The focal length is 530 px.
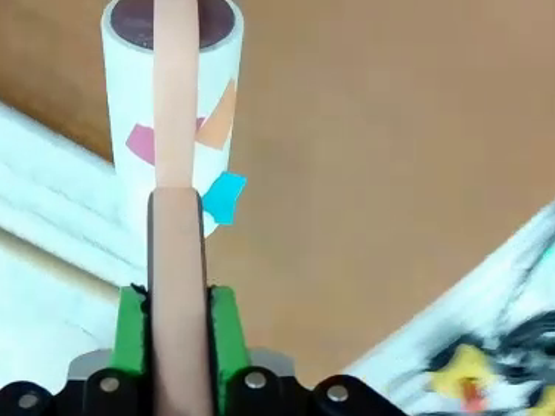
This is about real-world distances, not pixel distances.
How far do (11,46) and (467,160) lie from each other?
0.385 metres

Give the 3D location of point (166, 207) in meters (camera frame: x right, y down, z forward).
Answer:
(-0.031, 0.000, 0.147)

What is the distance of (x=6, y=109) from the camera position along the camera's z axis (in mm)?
381

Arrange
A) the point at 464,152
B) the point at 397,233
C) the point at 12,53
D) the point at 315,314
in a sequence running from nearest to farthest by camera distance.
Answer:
the point at 12,53 → the point at 464,152 → the point at 397,233 → the point at 315,314

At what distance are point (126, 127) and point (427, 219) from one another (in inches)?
14.42

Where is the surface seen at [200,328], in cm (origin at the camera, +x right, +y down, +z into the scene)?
(-1.8, 2.8, 12.3)

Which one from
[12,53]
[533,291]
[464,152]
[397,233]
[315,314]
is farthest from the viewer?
[533,291]

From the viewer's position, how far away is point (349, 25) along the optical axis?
0.362 metres

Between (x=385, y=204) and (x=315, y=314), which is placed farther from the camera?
(x=315, y=314)

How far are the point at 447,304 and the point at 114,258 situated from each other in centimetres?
41.5

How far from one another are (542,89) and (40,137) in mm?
408

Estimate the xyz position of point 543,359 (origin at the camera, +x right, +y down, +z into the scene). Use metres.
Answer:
(0.457, 0.258, 0.805)

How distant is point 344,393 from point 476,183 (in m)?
0.390

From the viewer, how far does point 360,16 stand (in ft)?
1.174

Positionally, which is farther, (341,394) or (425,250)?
(425,250)

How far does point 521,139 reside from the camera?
16.74 inches

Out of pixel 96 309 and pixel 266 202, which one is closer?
pixel 266 202

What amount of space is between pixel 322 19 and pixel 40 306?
0.447 meters

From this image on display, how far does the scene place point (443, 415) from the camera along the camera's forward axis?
83.0cm

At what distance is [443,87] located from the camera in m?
0.395

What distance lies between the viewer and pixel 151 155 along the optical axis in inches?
6.67

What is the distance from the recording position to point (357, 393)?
106mm

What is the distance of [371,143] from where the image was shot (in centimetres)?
42.8
